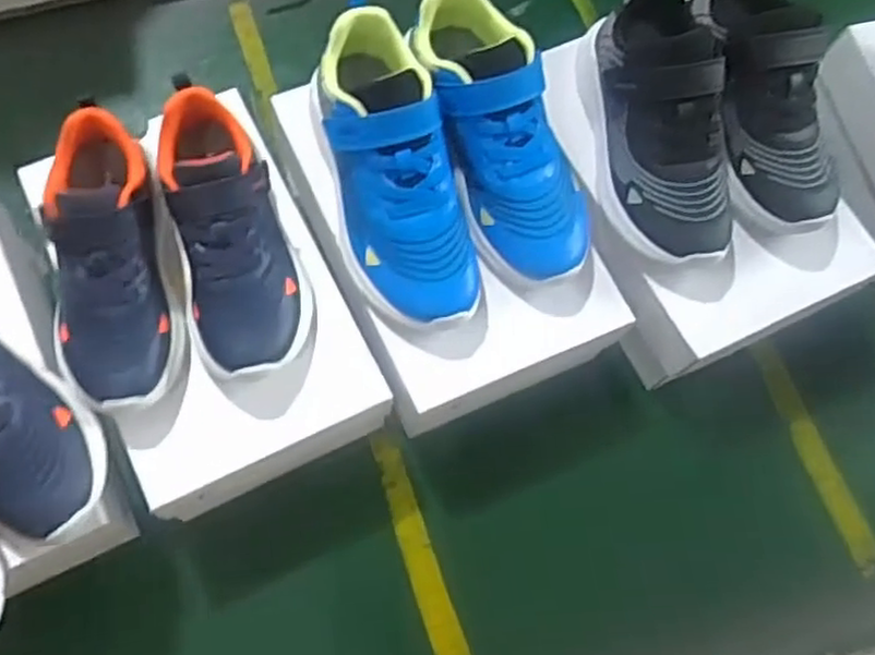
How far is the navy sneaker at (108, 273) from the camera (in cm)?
51.6
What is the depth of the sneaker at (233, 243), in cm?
52.5
